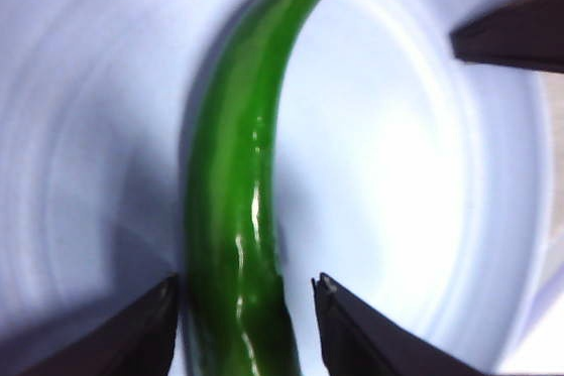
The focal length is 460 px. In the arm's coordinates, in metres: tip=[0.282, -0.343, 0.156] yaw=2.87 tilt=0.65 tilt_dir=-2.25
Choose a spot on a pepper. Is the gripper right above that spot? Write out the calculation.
Pepper: at (236, 238)
Where the gripper would land: (248, 289)
Error right in the image ≈ -0.008 m
Error up in the image ≈ 0.012 m
Image right, in the arm's axes = (cos(yaw), sin(yaw)) = (cos(2.87), sin(2.87)) = (-0.963, 0.268)
Image up, in the arm's axes = (-sin(yaw), cos(yaw)) = (-0.268, -0.963)
Move = error right × image right + error up × image up = -0.008 × (-0.963, 0.268) + 0.012 × (-0.268, -0.963) = (0.004, -0.014) m
New position = tip + move = (0.282, -0.343) + (0.004, -0.014) = (0.286, -0.357) m
Distance to move = √(0.004² + (-0.014)²) = 0.015 m
Lined up (within 0.02 m)? 0.015 < 0.02, so yes
